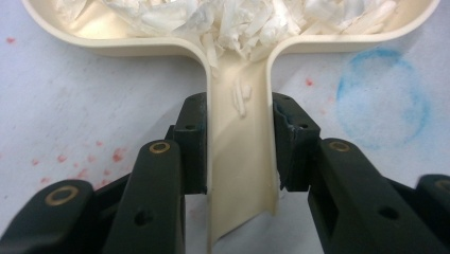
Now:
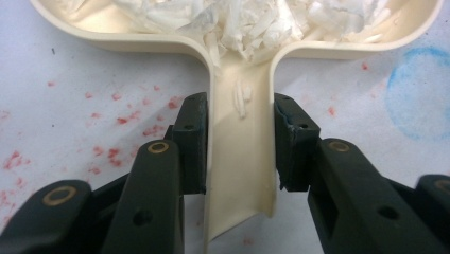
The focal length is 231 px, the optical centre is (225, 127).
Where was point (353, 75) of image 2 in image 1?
[299, 94]
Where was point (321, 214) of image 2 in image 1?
on the gripper
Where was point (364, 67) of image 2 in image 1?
[309, 83]
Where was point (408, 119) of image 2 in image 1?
[364, 129]
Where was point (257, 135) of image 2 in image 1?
moved
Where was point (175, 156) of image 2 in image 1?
on the gripper
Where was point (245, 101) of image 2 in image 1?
moved
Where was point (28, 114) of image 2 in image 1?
out of view
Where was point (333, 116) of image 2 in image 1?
hidden
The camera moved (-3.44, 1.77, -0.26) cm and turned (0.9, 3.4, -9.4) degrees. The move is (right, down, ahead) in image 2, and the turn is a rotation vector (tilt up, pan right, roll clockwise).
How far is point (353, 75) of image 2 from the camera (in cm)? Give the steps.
In image 1: (299, 94)
Lens distortion: small
With the camera's turn undone = (299, 94) rotated by (-0.9, -3.4, 9.4) degrees = (288, 109)
Shift in x = 288 - 353 = -65 px
Pixels from centre = 288 - 225 = 63 px
Depth = (focal length * move right - pixels from centre * move ahead) / shift = (231 * (-3.44) - 63 * (-0.26)) / (-65) = (-794.64 - (-16.38)) / (-65) = -778.26 / (-65) = 12.0 cm
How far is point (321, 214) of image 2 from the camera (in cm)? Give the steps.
In image 1: it moves with the camera, so can't triangulate
Estimated depth: about 6.3 cm
